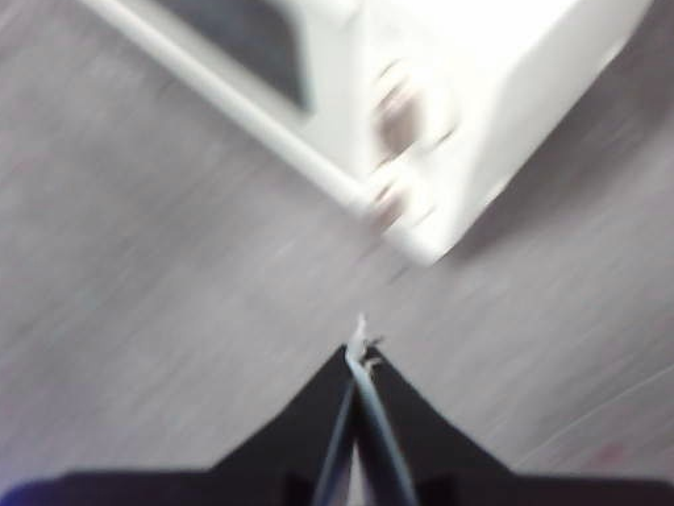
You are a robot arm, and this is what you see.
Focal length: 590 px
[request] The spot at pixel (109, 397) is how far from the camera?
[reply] The spot at pixel (109, 397) sits about 35.3 cm away.
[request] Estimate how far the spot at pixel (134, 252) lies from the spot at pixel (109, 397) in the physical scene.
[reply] Roughly 9.0 cm.
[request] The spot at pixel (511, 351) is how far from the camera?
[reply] Roughly 35.4 cm from the viewpoint.
